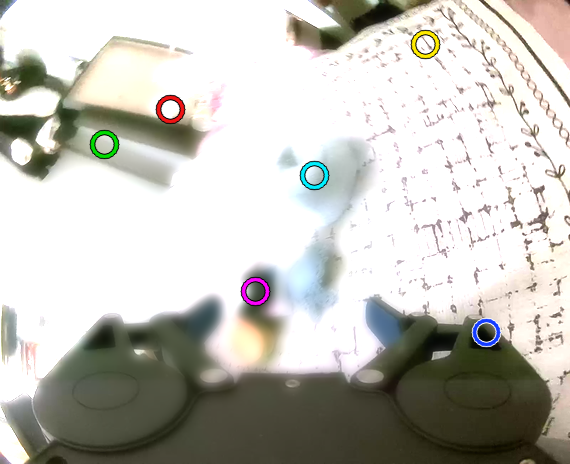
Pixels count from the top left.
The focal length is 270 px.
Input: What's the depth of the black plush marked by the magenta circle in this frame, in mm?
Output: 247 mm
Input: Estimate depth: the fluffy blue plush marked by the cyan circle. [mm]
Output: 196 mm
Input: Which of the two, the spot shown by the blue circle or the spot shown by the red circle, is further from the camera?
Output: The spot shown by the red circle
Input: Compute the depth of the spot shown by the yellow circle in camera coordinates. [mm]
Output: 201 mm
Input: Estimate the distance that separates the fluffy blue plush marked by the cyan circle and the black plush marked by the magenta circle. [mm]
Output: 122 mm
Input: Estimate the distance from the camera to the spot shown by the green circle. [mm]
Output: 1083 mm
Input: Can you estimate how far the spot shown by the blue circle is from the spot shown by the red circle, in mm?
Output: 711 mm
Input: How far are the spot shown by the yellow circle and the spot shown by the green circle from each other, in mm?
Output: 1457 mm
